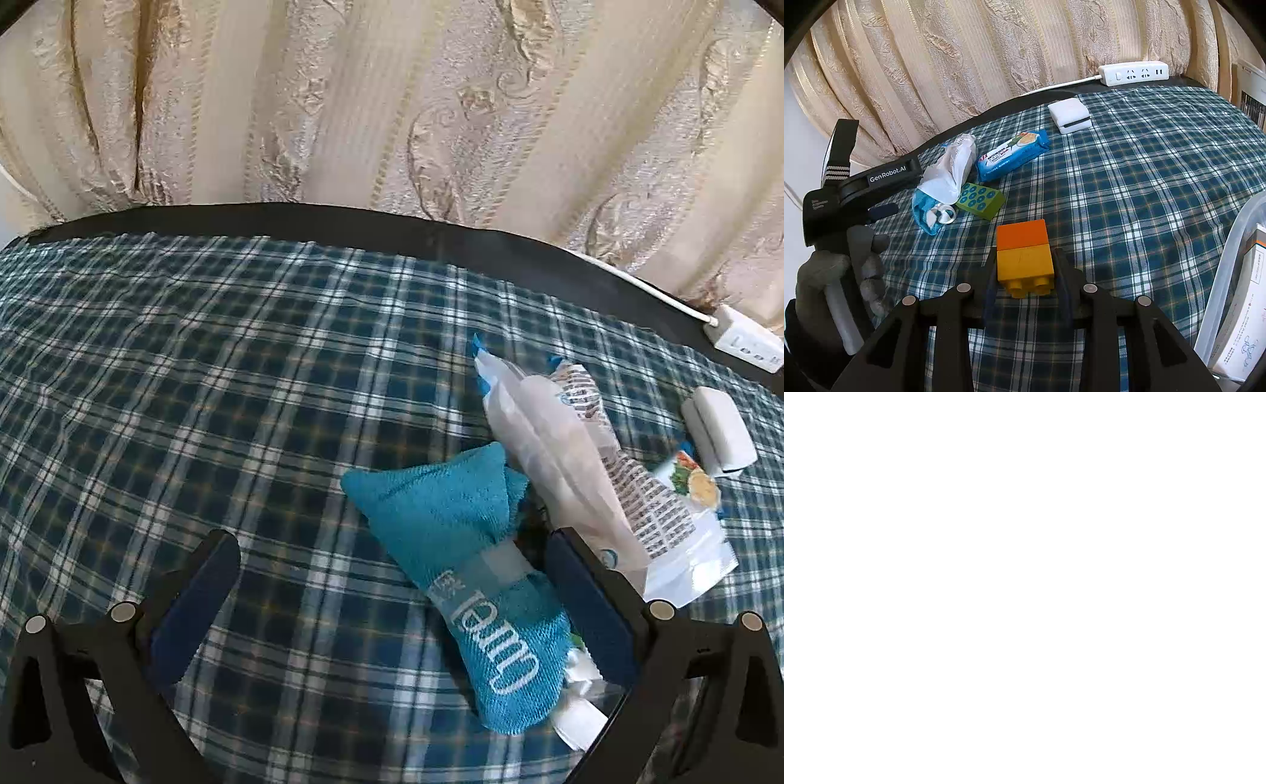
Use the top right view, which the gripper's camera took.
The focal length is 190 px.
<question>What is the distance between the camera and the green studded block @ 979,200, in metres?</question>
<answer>0.183 metres</answer>
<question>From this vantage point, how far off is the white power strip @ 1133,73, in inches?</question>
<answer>10.9 inches</answer>
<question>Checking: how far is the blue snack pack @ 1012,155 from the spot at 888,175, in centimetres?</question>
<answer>13.3 centimetres</answer>
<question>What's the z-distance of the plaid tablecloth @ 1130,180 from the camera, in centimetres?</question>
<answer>14.9 centimetres</answer>
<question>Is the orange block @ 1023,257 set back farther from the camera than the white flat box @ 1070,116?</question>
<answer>No</answer>
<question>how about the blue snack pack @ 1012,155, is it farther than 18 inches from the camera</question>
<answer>No</answer>
